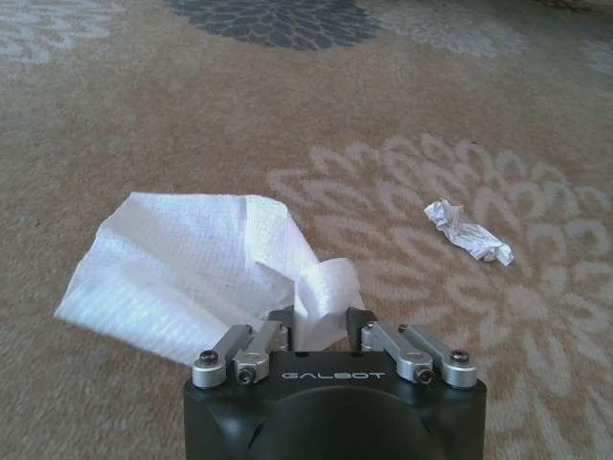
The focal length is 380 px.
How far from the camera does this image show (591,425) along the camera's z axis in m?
0.213

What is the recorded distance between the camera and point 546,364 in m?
0.236

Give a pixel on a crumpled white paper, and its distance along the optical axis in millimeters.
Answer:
[206,268], 234 millimeters

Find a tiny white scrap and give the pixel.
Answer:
(467, 233)

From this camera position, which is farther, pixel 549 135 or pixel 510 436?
pixel 549 135

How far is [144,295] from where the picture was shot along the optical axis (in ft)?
0.661

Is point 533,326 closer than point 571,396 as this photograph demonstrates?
No

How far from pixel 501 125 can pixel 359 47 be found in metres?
0.243

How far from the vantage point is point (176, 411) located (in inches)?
7.44

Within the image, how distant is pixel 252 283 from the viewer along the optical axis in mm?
233

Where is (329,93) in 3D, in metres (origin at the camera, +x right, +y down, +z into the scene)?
(0.033, -0.168, 0.451)

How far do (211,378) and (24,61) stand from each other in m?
0.450

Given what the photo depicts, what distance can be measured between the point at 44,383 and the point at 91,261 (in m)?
0.067

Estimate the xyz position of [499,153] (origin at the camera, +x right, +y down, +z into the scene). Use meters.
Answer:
(0.220, -0.087, 0.411)

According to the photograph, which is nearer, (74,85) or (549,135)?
(74,85)

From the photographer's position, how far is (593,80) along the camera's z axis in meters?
0.612

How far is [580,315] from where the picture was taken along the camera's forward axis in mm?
269

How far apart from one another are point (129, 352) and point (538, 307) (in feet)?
0.901

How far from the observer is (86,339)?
20.7cm
